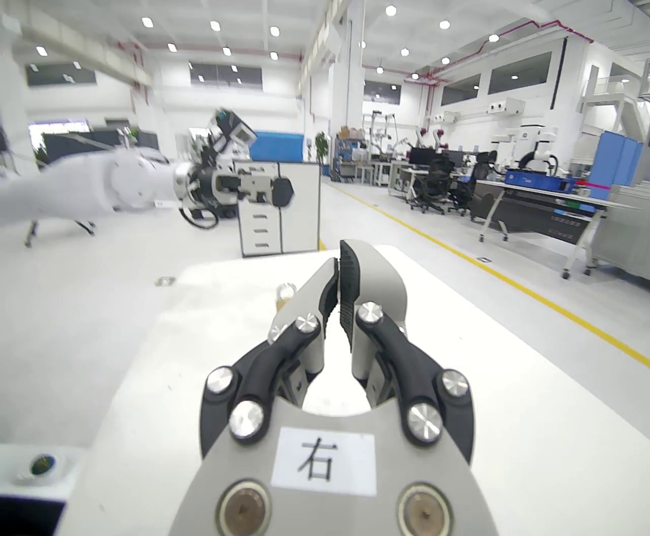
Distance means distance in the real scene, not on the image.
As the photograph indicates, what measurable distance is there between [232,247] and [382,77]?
620.4 centimetres

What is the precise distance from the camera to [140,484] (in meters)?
0.204

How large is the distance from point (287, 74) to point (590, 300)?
752.2 centimetres

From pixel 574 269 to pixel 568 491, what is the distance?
3.061 metres

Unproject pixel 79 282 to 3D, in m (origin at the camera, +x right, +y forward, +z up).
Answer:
(-2.272, 1.999, -0.251)

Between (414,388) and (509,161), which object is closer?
(414,388)

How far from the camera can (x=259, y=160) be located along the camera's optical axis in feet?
6.679

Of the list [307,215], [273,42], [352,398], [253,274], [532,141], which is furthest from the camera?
[273,42]

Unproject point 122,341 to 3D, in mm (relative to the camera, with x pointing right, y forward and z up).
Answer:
(-1296, 1401, -537)

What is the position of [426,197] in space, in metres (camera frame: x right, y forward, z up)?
(1.774, 4.476, 1.057)

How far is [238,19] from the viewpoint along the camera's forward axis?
4.475 m

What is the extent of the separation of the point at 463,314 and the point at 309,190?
1893 millimetres

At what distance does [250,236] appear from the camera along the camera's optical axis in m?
2.207

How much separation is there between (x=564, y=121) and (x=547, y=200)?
3.734 meters

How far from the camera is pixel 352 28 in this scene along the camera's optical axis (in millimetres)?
4207

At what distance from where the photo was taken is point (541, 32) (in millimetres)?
4144

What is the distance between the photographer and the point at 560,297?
1.848 metres

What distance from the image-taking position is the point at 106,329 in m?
1.490

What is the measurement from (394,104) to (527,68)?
115.65 inches

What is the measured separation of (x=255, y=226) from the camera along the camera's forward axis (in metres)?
2.182

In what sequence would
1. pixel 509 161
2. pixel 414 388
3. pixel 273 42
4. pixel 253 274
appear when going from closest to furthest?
pixel 414 388
pixel 253 274
pixel 509 161
pixel 273 42

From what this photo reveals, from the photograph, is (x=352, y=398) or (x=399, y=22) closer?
(x=352, y=398)

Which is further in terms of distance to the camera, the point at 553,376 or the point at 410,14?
the point at 410,14
